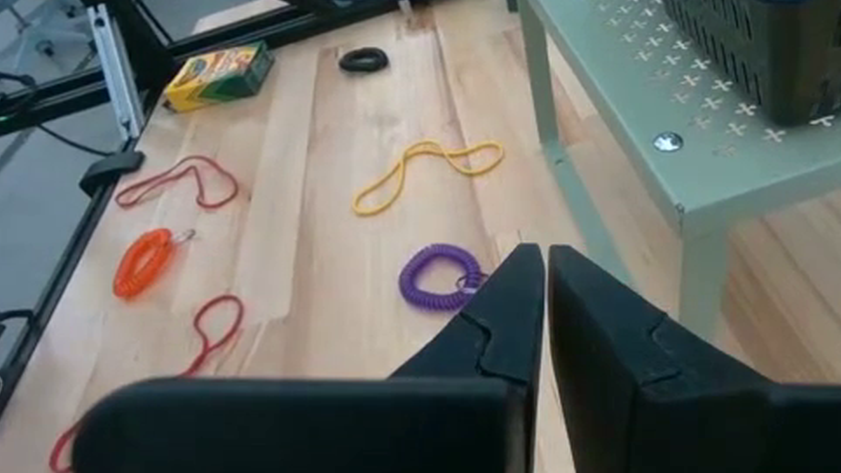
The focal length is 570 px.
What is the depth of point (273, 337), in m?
0.357
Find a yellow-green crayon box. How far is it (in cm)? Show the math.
Pixel: (220, 77)
Endpoints: (166, 89), (271, 64)
Size in pixels = √((271 − 166)² + (89 − 64)²) = 108 px
Real size ≈ 11.4 cm
Distance from the camera = focal length × real size / size in pixels = 570 × 11.4 / 108 = 60.2 cm
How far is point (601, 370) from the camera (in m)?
0.070
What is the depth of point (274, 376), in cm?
33.5
